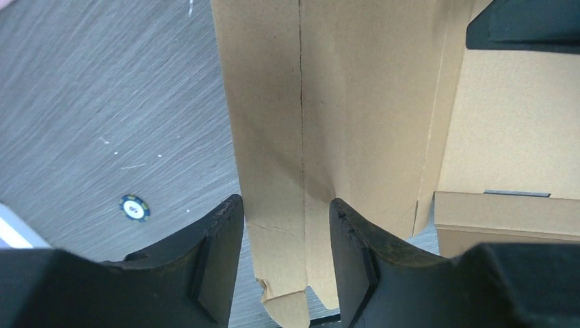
If a right-to-left scan line sweeps across the photo, does it pass the gripper before or after the blue poker chip near x=133, y=206?
before
If the goal is to get the blue poker chip near x=133, y=206 nearer the photo's vertical midline, should I tap its left or right side?
left
